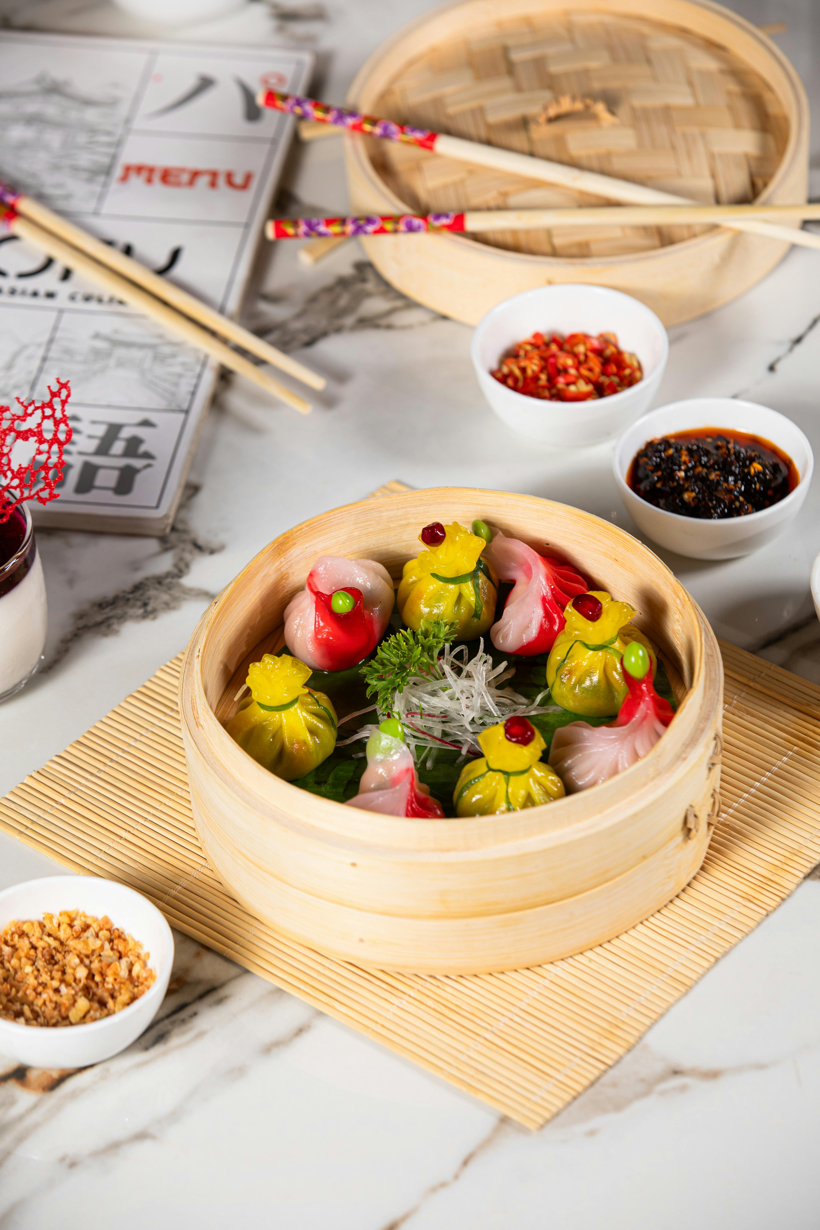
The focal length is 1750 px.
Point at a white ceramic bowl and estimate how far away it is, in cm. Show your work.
Location: (570, 321)
Opposite edges: (475, 363), (666, 358)
Apparent size = √((666 - 475)² + (363 - 358)²) = 191 px
Real size ≈ 8.1 cm
Distance from the camera = focal length · real size / apparent size = 1750 · 8.1 / 191 = 74.2 cm
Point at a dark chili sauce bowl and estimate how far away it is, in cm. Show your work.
Location: (711, 525)
Opposite edges: (617, 486), (812, 466)
Apparent size = √((812 - 617)² + (486 - 466)²) = 196 px
Real size ≈ 7.7 cm
Distance from the camera = focal length · real size / apparent size = 1750 · 7.7 / 196 = 68.8 cm
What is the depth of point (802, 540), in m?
0.717
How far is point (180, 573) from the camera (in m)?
0.727
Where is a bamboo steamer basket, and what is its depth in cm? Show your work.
Location: (453, 860)
Opposite edges: (187, 760), (718, 786)
Apparent size = √((718 - 187)² + (786 - 760)²) = 532 px
Real size ≈ 17.1 cm
Distance from the camera = focal length · real size / apparent size = 1750 · 17.1 / 532 = 56.3 cm
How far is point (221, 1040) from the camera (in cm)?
57.9
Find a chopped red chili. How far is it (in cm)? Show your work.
Location: (569, 367)
Opposite edges: (492, 373), (641, 367)
Apparent size = √((641 - 492)² + (373 - 367)²) = 149 px
Real size ≈ 6.3 cm
Distance from the camera = focal length · real size / apparent size = 1750 · 6.3 / 149 = 74.0 cm
